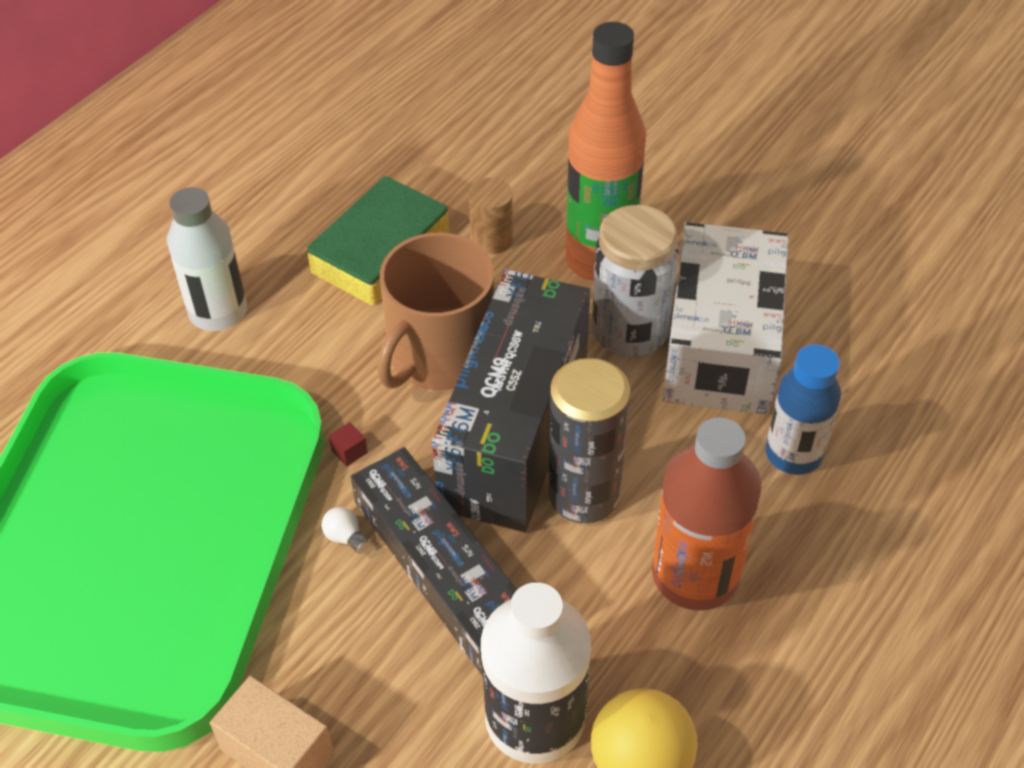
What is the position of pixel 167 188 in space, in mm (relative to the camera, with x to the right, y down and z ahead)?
(-309, -175, 1239)

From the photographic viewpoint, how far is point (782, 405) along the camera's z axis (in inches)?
39.11

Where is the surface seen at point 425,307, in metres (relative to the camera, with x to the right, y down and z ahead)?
(-0.071, -0.063, 1.137)

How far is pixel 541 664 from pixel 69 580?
14.74 inches

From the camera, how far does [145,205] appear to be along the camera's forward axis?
1.225m

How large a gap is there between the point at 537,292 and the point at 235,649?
13.34 inches

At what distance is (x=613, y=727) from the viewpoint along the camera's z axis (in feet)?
2.791

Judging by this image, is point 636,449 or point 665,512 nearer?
point 665,512

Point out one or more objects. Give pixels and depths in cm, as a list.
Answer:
- tray [144, 543]: 100.3 cm
- cylinder [491, 214]: 114.7 cm

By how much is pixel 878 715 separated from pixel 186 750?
1.501 ft

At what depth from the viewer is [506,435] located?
3.129 ft

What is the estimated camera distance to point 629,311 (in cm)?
106.3

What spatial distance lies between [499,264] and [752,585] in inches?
14.27

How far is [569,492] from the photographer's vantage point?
0.982 m

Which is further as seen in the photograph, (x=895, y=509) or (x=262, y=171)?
(x=262, y=171)

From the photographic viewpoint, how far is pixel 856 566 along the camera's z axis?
98.9cm

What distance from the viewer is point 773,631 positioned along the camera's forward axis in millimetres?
957

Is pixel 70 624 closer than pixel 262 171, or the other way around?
pixel 70 624
